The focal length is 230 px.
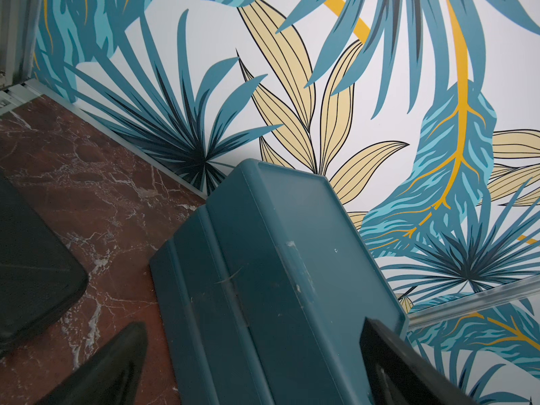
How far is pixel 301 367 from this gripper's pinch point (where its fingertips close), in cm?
10.0

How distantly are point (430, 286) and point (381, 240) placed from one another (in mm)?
294

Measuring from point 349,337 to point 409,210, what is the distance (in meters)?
0.451

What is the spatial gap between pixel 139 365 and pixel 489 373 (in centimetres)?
96.0

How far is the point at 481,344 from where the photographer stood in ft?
2.351

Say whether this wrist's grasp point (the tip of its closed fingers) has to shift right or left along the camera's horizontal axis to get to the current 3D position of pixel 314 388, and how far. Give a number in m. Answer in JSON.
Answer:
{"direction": "right", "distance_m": 0.037}

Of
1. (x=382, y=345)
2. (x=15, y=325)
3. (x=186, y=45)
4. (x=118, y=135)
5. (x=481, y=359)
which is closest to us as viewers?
(x=382, y=345)

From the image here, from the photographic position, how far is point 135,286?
29.1cm

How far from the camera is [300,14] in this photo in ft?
1.035

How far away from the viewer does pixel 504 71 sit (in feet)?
1.213

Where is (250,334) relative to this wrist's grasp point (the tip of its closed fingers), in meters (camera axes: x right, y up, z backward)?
(-0.011, -0.060, -0.107)

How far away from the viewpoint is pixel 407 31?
13.14 inches

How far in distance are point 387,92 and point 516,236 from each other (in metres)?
0.525

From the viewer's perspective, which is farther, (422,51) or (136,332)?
(422,51)

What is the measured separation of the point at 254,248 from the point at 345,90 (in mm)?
309

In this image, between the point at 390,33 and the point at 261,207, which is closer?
the point at 261,207

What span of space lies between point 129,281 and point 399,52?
48.9 cm

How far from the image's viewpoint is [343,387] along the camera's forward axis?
0.152 metres

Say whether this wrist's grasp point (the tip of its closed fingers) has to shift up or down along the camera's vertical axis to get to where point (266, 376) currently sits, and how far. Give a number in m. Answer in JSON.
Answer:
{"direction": "down", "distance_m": 0.085}

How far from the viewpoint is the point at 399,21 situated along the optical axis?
32.6cm

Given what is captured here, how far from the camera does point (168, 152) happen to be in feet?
1.443

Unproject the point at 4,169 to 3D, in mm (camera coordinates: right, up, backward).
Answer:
(-319, 37, -248)

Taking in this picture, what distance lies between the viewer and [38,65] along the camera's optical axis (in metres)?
0.341

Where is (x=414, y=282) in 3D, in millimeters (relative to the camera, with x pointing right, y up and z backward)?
(440, -229, -731)

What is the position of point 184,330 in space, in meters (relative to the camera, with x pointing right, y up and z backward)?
(-0.100, -0.138, -0.254)

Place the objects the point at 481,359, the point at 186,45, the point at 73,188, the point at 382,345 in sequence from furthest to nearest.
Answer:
the point at 481,359
the point at 186,45
the point at 73,188
the point at 382,345

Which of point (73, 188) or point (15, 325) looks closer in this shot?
point (15, 325)
